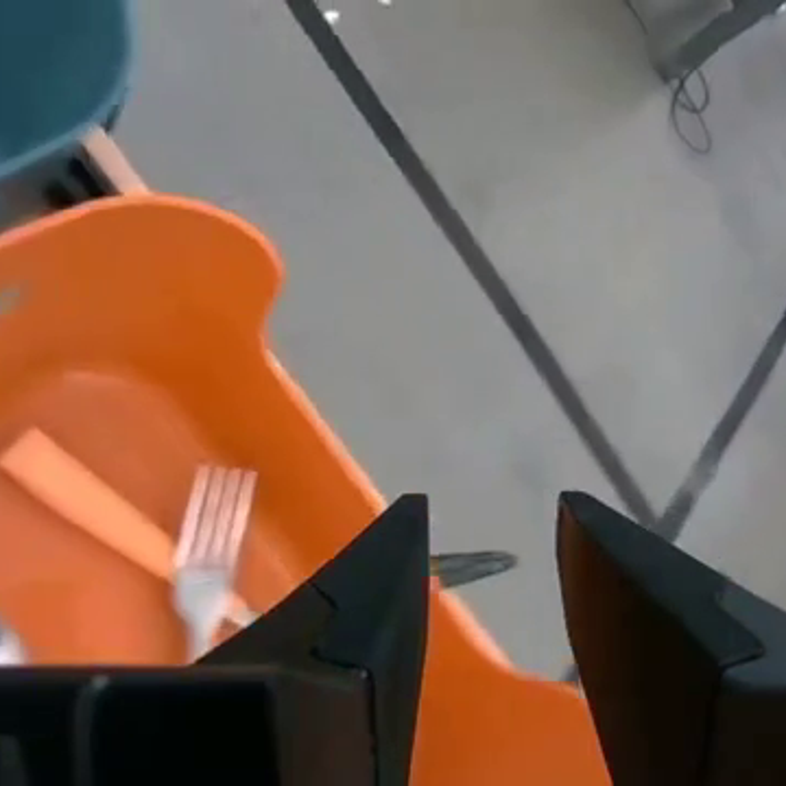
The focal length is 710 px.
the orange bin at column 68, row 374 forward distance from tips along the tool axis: 6.7 in
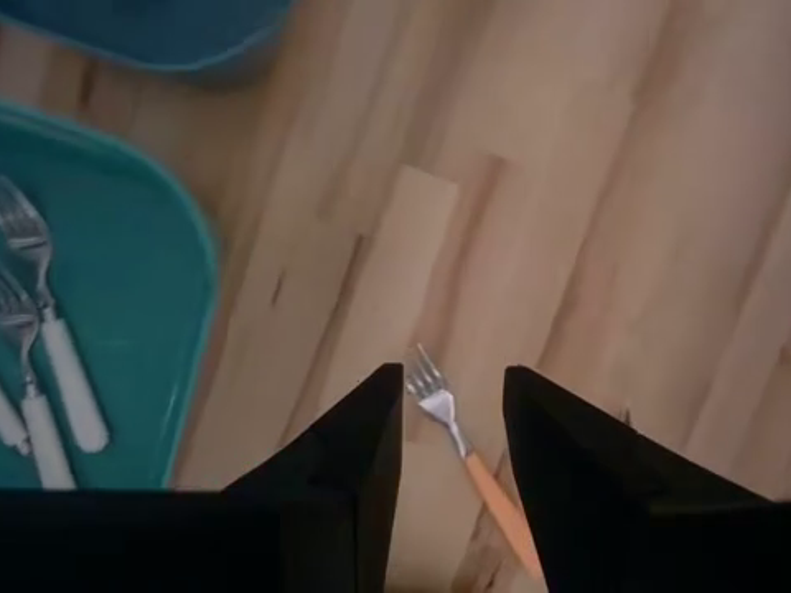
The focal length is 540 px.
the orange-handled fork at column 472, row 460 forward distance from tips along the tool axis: 8.6 in
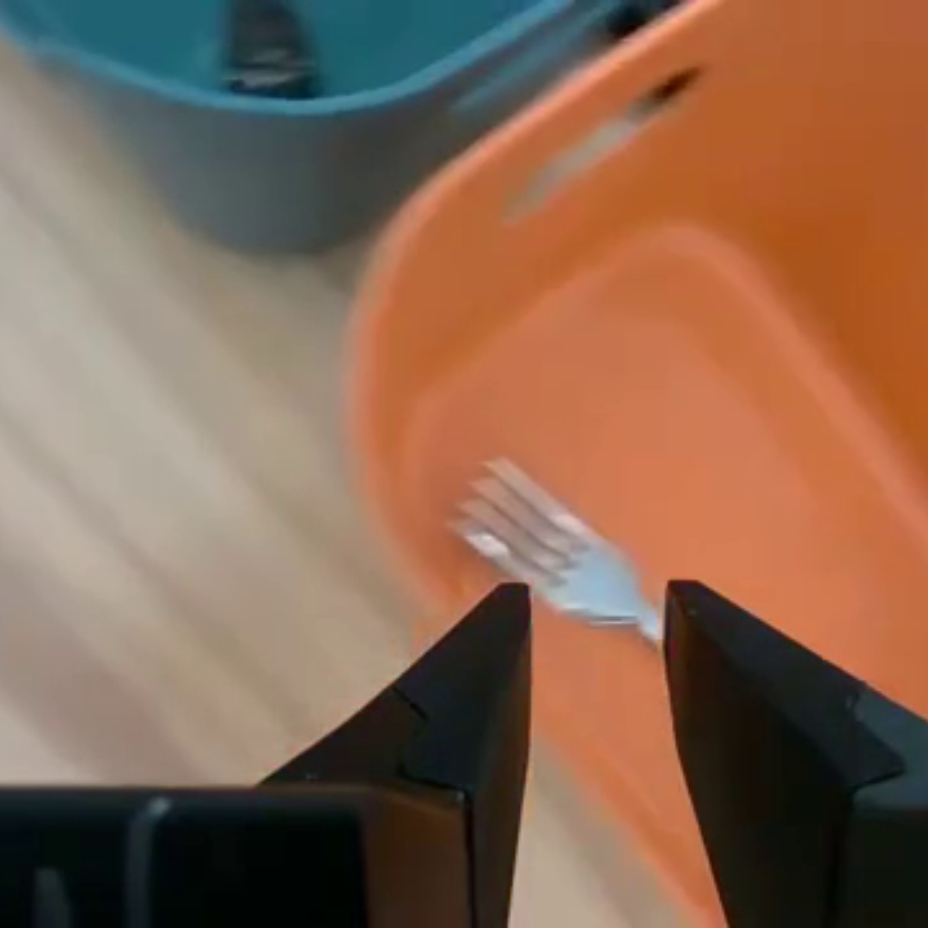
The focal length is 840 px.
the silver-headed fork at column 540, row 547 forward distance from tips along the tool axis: 5.2 in
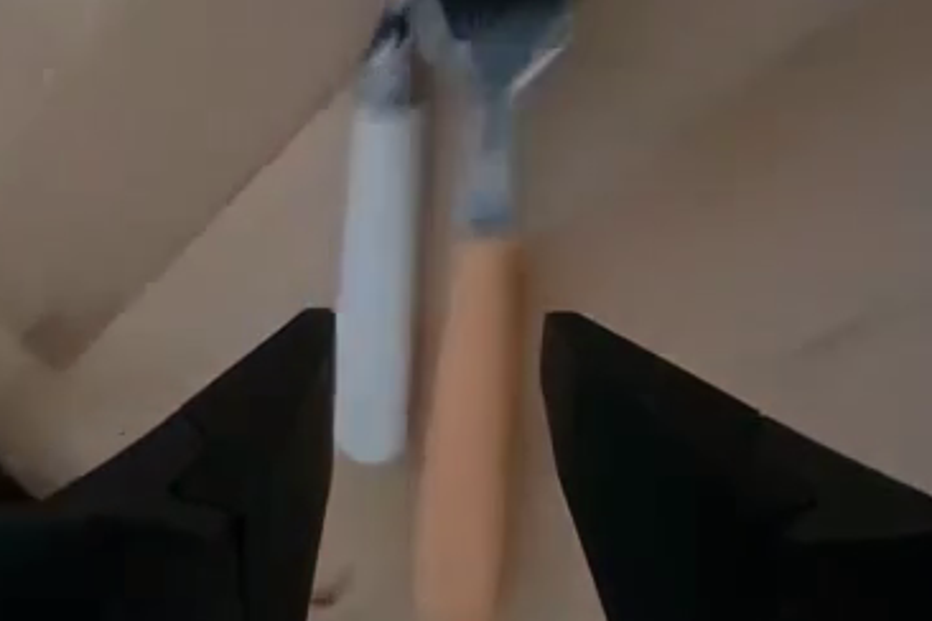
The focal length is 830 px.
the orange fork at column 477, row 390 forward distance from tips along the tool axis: 2.3 in
